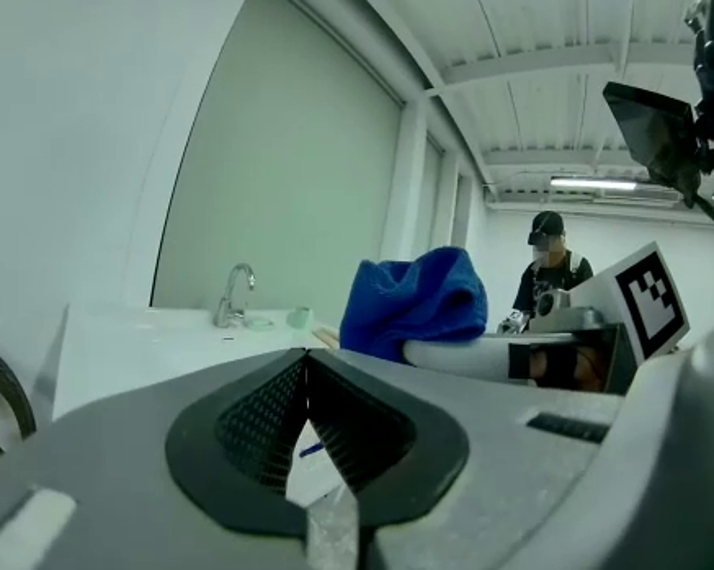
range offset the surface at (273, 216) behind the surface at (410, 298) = 97.4 cm
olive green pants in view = no
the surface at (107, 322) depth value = 49.0 cm
